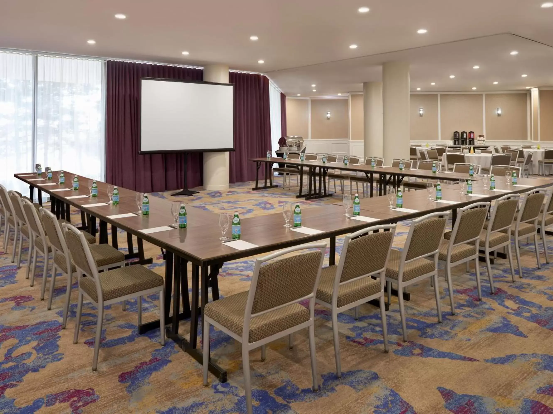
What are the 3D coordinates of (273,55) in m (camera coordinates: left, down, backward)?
(0.07, -3.09, -9.63)

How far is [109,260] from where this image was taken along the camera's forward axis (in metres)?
3.70

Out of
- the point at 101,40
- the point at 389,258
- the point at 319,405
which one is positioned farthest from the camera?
the point at 101,40

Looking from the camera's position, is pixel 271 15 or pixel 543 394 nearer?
pixel 543 394

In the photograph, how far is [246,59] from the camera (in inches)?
404

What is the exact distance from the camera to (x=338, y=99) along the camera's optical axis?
19271mm

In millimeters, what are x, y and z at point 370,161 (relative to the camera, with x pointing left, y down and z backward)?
(-1910, -915, -9597)

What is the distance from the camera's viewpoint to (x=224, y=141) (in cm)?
1120

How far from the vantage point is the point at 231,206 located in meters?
8.78

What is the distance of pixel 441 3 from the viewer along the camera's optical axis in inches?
228

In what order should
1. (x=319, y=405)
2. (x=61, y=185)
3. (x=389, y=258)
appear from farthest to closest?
(x=61, y=185), (x=389, y=258), (x=319, y=405)

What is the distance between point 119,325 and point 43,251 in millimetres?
1088

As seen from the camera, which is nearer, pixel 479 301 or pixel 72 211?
pixel 479 301

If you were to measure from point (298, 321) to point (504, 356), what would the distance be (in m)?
1.37

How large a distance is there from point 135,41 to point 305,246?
7.08m

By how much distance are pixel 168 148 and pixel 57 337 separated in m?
7.47

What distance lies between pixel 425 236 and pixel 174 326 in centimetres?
179

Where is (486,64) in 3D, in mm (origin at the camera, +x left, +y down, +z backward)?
(-4859, -3315, -10925)

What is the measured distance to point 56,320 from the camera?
357cm

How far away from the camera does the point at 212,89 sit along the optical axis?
10.8m

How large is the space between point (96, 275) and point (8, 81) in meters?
8.05

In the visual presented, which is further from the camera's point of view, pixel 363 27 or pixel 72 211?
pixel 72 211

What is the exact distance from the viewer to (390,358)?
2889 mm
